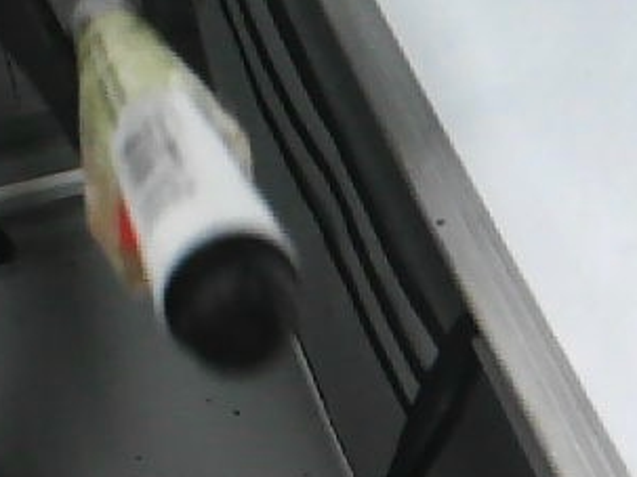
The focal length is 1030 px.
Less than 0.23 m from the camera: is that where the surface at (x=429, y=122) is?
no

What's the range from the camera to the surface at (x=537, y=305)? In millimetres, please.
317 mm

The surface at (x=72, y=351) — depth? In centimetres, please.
122.3 cm

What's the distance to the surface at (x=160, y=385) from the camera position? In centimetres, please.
120.3 cm

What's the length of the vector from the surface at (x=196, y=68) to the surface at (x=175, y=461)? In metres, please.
1.032 m

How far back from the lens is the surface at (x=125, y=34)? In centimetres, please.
15.9 cm

